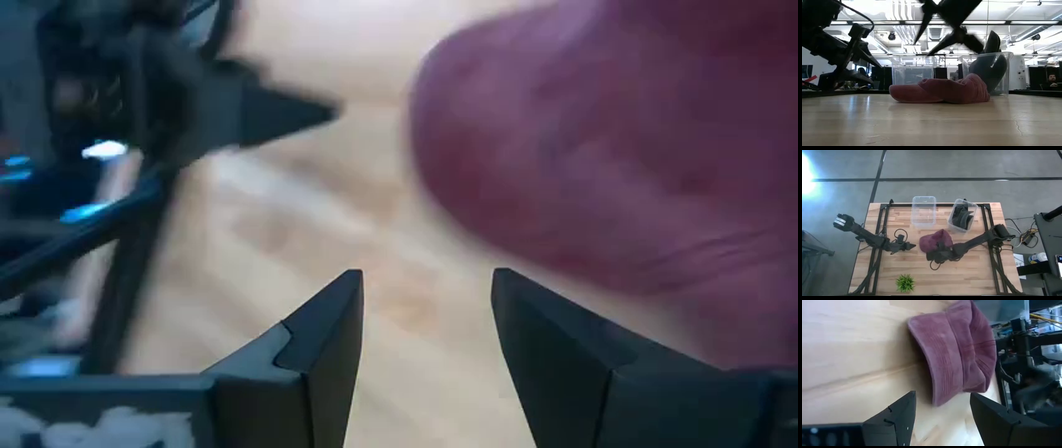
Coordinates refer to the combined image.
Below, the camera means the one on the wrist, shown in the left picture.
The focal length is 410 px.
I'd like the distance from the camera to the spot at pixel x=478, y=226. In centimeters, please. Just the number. 22.5
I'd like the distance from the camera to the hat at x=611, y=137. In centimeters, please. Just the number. 19.3
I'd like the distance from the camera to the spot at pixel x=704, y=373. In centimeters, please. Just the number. 5.9
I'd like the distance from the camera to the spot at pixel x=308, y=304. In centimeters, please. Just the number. 8.3
